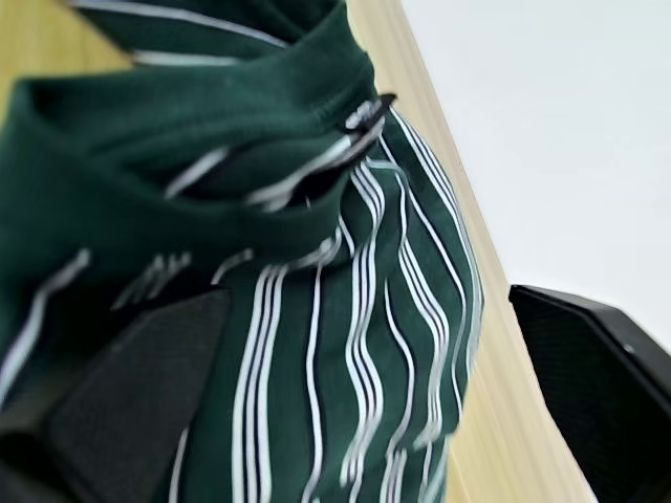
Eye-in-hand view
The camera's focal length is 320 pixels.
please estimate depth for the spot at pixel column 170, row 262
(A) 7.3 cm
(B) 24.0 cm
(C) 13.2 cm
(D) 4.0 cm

A

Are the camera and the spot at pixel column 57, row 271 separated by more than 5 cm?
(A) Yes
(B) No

A

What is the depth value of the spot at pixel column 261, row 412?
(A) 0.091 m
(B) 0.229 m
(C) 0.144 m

A

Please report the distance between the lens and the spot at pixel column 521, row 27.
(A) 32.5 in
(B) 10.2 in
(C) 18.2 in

C

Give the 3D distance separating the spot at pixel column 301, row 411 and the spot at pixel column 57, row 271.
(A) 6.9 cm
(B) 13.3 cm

A

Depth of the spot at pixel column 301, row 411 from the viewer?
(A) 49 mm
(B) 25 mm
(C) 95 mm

C

